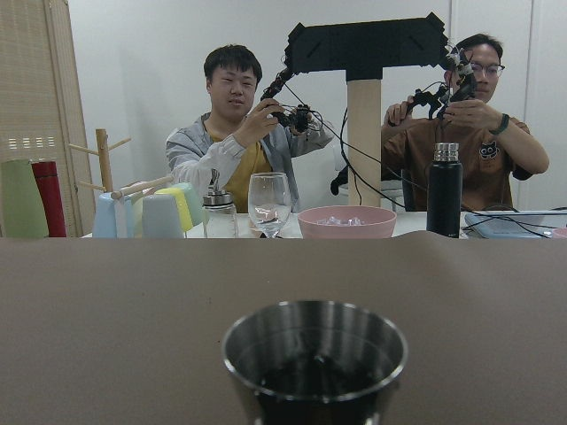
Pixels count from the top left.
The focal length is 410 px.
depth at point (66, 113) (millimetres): 1833
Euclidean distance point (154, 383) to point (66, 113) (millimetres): 1868
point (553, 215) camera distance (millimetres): 1016
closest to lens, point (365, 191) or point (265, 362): point (265, 362)
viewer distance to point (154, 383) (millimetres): 285
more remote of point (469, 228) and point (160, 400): point (469, 228)
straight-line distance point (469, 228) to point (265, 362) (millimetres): 886
